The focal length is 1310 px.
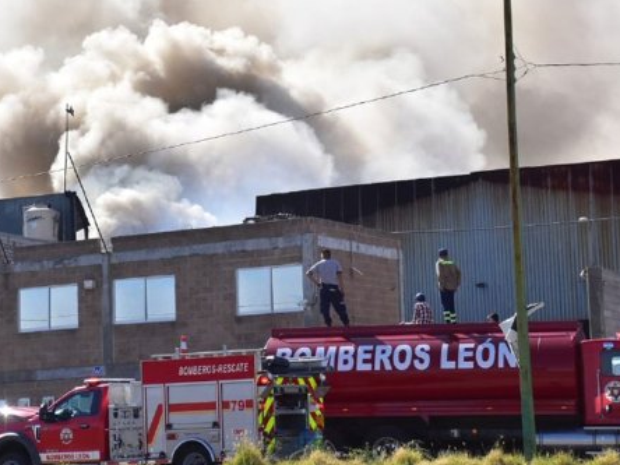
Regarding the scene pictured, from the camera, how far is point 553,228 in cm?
4733

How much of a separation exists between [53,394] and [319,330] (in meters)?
12.5

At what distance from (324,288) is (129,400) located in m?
5.32

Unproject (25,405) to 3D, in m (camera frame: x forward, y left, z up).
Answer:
(34.28, 7.40, -4.51)

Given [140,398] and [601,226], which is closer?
[140,398]

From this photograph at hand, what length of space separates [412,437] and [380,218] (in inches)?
1050

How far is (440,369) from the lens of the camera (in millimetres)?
22700

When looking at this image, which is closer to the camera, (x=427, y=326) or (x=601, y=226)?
(x=427, y=326)

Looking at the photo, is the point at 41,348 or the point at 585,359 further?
the point at 41,348

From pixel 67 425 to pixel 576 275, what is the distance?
88.0 feet

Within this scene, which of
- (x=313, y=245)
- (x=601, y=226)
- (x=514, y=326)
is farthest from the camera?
(x=601, y=226)

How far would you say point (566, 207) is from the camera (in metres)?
47.1

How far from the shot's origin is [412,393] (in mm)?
22751

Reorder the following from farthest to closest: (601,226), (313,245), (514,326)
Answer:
(601,226), (313,245), (514,326)

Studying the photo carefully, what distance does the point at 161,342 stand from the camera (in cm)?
3300

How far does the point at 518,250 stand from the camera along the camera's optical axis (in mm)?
21113

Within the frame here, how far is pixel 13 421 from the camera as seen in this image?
24.5 meters

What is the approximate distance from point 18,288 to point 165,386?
13.0m

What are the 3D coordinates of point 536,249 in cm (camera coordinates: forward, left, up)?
(4759, -823, -61)

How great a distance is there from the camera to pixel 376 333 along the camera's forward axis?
23460 millimetres

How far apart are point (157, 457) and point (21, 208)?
29197 mm

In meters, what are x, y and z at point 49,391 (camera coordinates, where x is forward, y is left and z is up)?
(34.18, 6.76, -4.13)

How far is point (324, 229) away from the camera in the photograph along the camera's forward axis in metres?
32.0
